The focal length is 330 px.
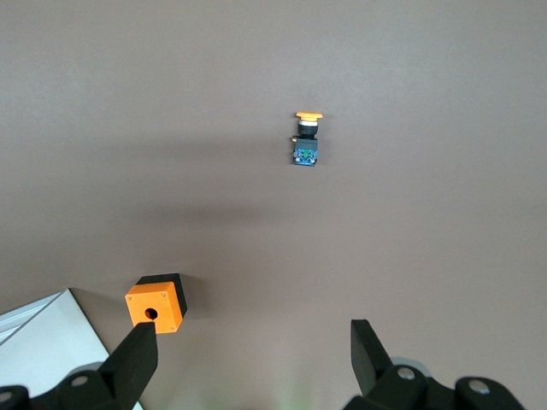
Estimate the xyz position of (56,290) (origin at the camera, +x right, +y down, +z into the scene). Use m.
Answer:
(-0.406, 0.157, 0.608)

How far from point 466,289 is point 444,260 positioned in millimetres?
74

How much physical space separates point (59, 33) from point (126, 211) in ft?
0.93

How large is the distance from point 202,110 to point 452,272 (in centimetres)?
49.8

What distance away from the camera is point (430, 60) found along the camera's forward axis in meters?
0.48

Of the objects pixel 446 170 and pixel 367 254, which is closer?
pixel 446 170

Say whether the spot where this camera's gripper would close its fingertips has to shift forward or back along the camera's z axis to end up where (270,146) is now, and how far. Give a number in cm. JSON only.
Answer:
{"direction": "forward", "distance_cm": 35.8}

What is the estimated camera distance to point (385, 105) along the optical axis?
0.50 meters

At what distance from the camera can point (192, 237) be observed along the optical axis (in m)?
0.57

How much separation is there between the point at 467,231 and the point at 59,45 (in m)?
0.71

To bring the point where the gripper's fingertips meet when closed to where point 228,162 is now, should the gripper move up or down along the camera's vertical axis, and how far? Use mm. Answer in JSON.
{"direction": "up", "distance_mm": 130}

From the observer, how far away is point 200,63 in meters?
0.49

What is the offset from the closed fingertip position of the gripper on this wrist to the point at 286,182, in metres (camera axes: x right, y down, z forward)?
(0.029, -0.099, 0.373)

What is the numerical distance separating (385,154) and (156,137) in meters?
0.36

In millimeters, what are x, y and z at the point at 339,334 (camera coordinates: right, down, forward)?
(120, 239, 615)

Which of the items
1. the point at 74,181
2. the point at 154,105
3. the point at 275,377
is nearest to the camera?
the point at 154,105

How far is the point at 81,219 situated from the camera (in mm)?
567

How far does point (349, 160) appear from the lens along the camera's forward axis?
1.716 feet

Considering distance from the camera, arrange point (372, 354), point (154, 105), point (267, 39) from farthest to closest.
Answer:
point (154, 105) → point (267, 39) → point (372, 354)

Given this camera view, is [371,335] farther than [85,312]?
No

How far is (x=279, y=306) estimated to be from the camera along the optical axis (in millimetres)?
602

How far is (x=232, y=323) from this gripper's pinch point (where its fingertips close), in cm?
48.4

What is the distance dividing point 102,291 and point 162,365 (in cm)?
18.9

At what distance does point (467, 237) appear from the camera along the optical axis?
55.2 centimetres

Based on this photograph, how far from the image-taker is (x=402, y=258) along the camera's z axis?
567 millimetres

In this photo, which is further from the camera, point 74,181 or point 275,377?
point 275,377

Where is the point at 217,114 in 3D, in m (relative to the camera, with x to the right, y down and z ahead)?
(-0.089, -0.143, 0.510)
